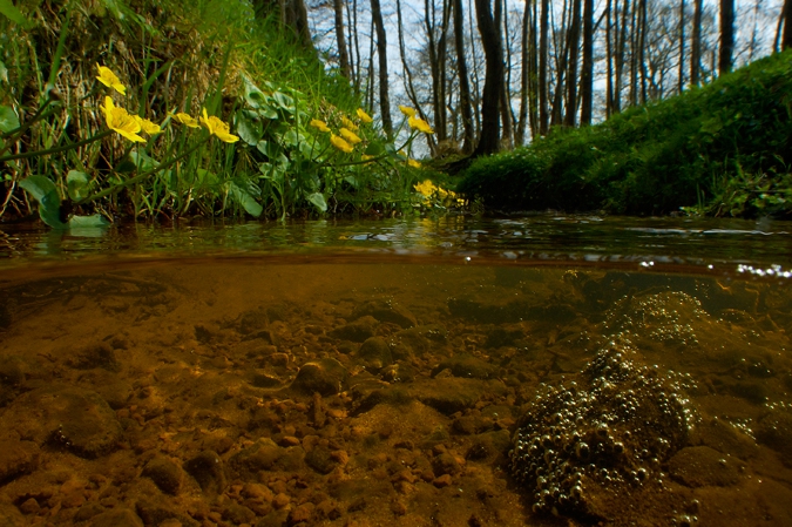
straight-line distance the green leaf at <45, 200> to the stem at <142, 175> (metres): 0.09
